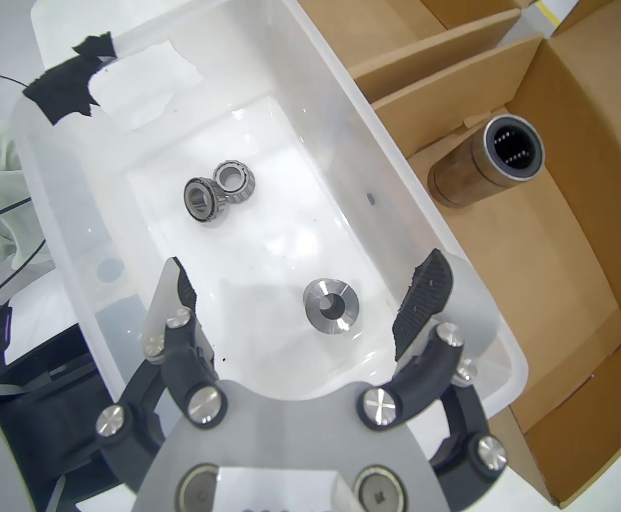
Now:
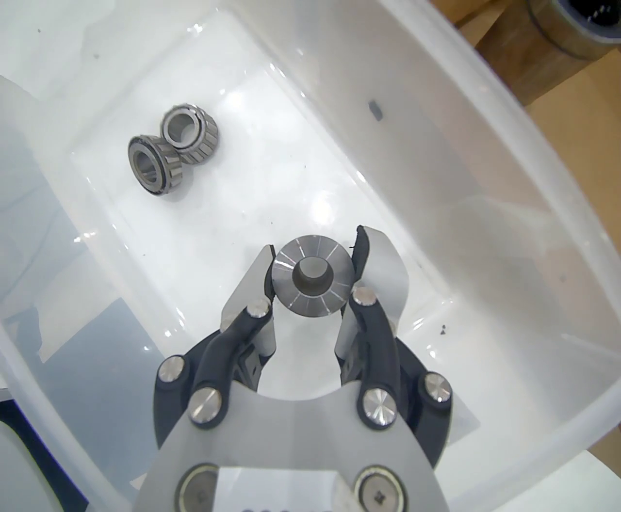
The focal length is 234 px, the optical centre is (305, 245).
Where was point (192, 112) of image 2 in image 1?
[240, 167]
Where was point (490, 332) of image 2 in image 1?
hidden
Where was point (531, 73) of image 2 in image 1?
[469, 189]
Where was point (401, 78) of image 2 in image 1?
[389, 192]
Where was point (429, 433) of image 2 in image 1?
on the gripper
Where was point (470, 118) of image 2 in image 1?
[421, 223]
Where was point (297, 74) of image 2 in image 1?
[319, 156]
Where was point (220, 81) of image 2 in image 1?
[262, 148]
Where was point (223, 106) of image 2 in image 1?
[261, 166]
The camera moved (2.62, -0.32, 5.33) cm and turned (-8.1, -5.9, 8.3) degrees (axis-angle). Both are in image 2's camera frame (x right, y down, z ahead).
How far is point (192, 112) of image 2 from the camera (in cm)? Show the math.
In image 1: (240, 167)
Lens distortion: small
Without the rotation = (240, 167) rotated by (8.1, 5.9, -8.3) degrees = (249, 140)
Disparity in x = 249 - 192 = 57 px
Pixels from centre = 249 - 305 = -56 px
Depth = (focal length * move right - pixels from centre * move ahead) / disparity = (234 * 2.62 - (-56) * 5.33) / 57 = (613.08 - (-298.48)) / 57 = 911.56 / 57 = 16.0 cm
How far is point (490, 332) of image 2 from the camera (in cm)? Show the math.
In image 1: hidden, so can't triangulate
Depth ~ 14.6 cm
